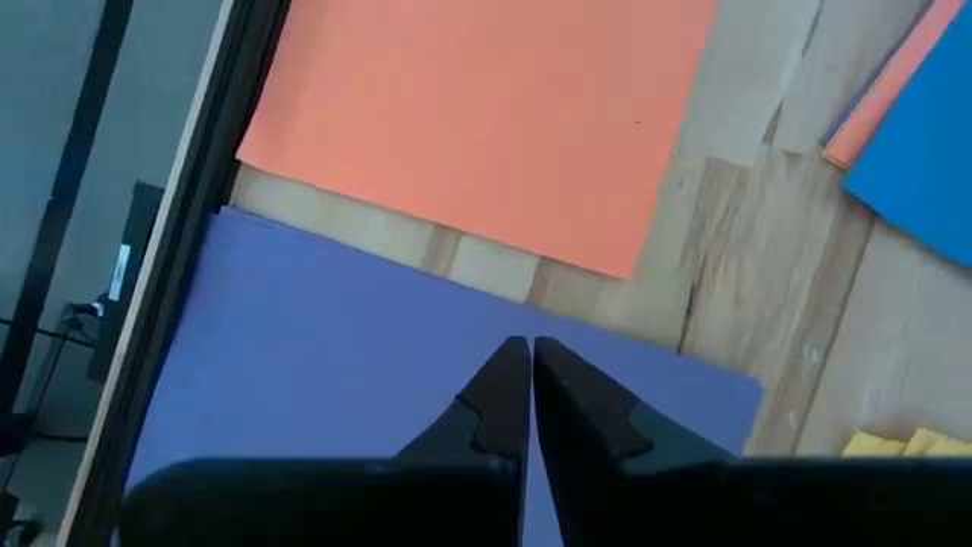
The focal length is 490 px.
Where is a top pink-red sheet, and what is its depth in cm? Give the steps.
Location: (477, 113)
Endpoints: (285, 24), (675, 142)
Size in pixels = √((675 - 285)² + (142 - 24)²) = 407 px
Physical size ≈ 23.1 cm
Depth = focal length × physical size / size in pixels = 490 × 23.1 / 407 = 27.8 cm
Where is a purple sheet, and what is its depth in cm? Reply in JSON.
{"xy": [331, 344], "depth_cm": 27.4}
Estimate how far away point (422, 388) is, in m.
0.27
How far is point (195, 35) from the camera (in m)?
1.06
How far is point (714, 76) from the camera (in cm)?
25.0
